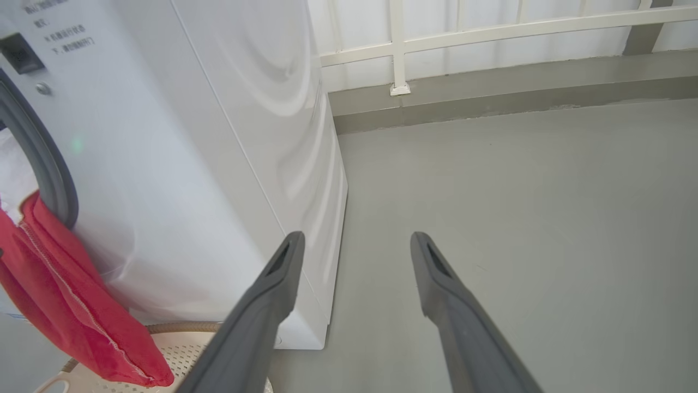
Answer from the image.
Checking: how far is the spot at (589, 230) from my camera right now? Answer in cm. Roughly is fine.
about 51 centimeters
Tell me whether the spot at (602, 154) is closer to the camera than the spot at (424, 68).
yes
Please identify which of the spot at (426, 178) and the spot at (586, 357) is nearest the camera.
the spot at (586, 357)
